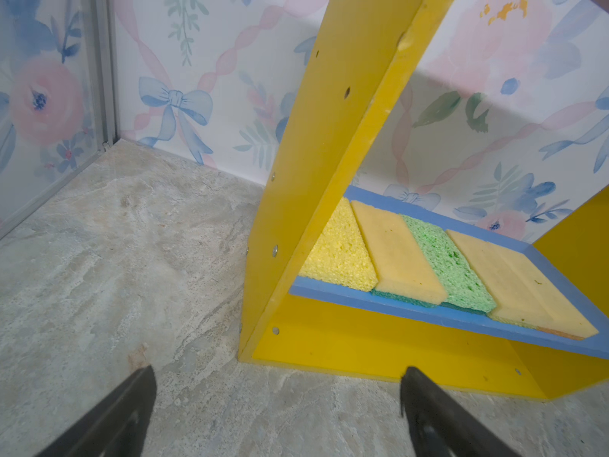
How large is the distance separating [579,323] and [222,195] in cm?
52.3

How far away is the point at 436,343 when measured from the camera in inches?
16.81

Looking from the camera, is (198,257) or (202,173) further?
(202,173)

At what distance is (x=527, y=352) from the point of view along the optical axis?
48.1cm

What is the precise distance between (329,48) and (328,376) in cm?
33.0

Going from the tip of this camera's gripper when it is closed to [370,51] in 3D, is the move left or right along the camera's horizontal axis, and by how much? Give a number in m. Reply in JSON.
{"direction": "right", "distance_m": 0.045}

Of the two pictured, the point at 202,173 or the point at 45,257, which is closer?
the point at 45,257

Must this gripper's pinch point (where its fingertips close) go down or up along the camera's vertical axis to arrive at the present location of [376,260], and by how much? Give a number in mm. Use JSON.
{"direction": "up", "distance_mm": 25}

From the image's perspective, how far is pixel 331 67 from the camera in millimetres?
202

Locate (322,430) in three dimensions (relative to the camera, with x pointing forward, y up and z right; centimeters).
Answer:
(27.5, -20.4, 1.8)

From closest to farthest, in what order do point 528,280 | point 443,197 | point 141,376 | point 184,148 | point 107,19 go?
point 141,376
point 528,280
point 107,19
point 184,148
point 443,197

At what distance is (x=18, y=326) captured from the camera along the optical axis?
0.716ft

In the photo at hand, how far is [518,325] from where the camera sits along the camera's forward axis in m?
0.298

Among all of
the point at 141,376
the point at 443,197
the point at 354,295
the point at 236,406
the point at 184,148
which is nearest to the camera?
the point at 141,376

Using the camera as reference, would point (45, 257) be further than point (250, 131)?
No

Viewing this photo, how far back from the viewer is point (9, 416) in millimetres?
178

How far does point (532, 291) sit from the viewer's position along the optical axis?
328 millimetres

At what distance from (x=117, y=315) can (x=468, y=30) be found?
66.9 cm

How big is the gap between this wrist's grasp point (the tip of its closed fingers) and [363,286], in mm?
154

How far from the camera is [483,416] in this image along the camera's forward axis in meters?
0.381

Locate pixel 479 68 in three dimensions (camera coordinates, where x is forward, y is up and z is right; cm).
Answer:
(51.3, 27.2, 31.6)

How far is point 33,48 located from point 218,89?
0.869ft

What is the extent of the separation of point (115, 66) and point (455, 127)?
0.677 m

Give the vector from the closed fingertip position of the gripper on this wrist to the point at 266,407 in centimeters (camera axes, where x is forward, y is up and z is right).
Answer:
(17.4, -12.6, -3.0)

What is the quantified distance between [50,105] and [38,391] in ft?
1.265

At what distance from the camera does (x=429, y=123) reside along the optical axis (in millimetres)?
563

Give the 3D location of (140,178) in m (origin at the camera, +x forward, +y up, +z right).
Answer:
(0.429, 0.084, -0.294)
